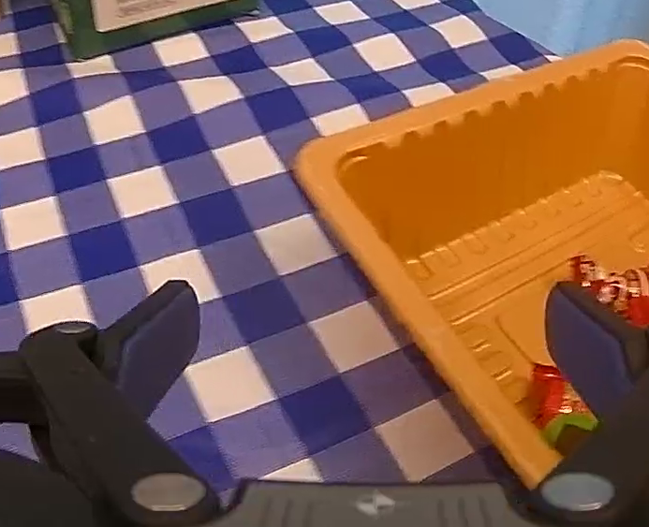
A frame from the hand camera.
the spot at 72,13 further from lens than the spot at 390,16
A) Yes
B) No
B)
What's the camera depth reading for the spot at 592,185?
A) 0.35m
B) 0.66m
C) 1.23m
A)
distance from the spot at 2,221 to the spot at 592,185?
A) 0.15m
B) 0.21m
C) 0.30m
C)
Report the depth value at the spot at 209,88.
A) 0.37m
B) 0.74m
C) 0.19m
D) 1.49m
A)
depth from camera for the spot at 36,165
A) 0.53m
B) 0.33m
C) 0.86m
B)
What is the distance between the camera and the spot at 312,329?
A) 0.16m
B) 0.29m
B)
